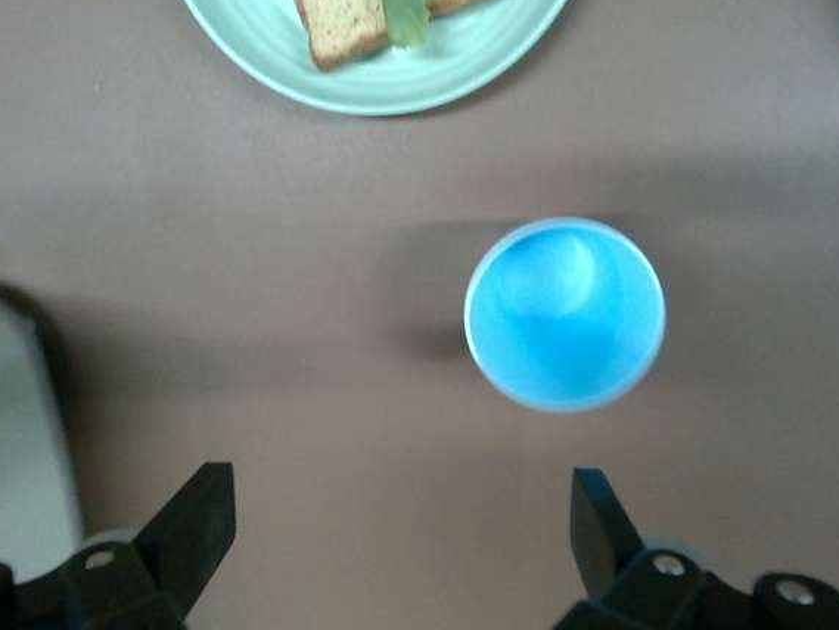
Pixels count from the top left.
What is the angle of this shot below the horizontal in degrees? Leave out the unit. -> 72
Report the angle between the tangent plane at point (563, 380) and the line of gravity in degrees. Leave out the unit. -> 4
